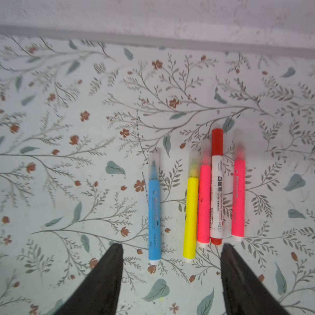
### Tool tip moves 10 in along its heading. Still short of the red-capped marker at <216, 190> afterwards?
no

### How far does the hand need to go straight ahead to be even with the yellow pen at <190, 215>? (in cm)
It's 10.8 cm.

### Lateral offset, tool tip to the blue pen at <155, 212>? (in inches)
From here, 0.8 in left.

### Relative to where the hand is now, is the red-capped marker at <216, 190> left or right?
I'm going with right.

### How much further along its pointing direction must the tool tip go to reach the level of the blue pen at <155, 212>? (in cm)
About 11.3 cm along the axis.

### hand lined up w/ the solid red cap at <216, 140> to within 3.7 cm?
no

